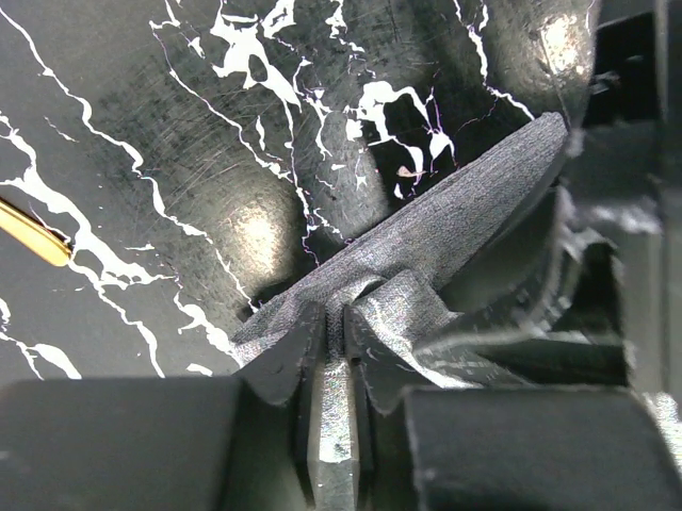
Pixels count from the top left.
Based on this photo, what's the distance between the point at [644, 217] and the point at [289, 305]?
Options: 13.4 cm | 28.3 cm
13.4 cm

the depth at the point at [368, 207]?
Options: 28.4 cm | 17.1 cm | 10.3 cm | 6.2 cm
17.1 cm

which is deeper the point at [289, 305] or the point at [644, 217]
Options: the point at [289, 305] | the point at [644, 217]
the point at [289, 305]

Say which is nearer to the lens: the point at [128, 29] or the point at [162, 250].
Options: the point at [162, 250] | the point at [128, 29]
the point at [128, 29]

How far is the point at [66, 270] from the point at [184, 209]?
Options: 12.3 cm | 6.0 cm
6.0 cm

